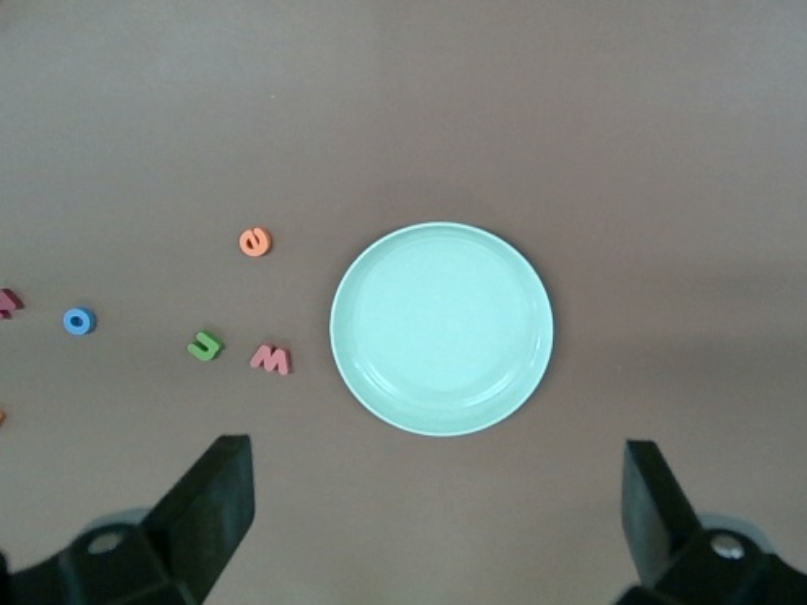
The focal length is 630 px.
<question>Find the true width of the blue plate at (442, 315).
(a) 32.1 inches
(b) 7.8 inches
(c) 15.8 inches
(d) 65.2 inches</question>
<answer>(b)</answer>
